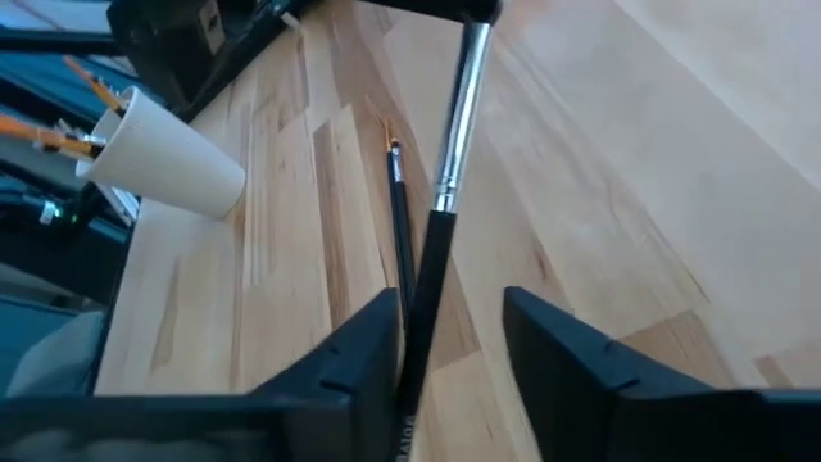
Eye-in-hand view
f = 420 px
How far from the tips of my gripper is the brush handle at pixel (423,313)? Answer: 1.7 cm.
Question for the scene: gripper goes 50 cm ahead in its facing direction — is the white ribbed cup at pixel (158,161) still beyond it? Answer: No.
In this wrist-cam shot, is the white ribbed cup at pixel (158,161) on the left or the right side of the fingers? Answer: Left.
